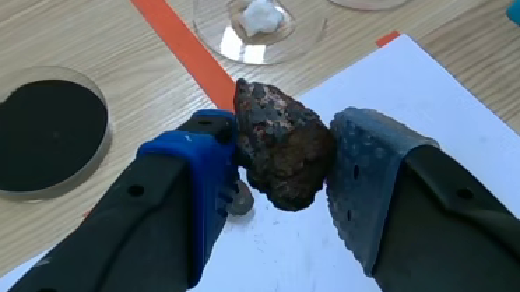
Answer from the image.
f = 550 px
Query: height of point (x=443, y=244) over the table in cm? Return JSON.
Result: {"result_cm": 19.2}
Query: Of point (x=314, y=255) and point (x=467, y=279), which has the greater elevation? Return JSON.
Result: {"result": "point (x=467, y=279)"}
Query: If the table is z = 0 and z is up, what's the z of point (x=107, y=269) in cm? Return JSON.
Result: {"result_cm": 20.4}
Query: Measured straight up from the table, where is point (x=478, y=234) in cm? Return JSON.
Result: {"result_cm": 20.1}
